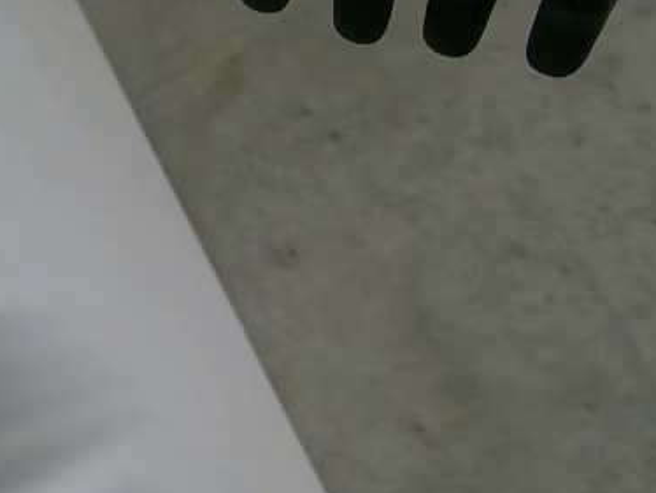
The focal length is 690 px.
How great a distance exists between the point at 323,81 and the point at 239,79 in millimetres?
85

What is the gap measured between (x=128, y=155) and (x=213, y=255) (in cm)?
13.2

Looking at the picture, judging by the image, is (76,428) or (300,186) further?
(300,186)

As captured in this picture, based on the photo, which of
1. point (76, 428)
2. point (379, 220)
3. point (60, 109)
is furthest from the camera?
point (379, 220)

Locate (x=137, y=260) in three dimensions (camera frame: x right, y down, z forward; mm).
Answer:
(-146, 11, 516)

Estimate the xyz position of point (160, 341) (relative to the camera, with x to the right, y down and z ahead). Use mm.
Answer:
(-119, 67, 479)

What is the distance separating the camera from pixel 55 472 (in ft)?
0.981

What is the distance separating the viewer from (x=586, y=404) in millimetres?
620

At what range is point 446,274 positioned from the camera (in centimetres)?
64.6

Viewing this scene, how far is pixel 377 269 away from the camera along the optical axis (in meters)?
0.657

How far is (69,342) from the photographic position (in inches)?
14.38

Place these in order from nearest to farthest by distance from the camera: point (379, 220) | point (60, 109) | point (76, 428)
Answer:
point (76, 428)
point (60, 109)
point (379, 220)

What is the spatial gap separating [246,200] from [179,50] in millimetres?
171

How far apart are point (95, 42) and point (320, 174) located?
277 millimetres

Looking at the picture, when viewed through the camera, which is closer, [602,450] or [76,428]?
[76,428]

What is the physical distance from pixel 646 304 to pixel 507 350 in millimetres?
117

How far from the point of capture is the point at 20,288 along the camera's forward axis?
1.141ft

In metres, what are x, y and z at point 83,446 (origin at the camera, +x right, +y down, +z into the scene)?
(-0.122, 0.100, 0.329)

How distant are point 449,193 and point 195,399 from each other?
304mm

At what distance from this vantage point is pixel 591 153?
2.060 feet

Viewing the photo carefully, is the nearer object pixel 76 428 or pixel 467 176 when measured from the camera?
pixel 76 428

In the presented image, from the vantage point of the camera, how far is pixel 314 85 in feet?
2.213

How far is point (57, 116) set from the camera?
50.9 centimetres
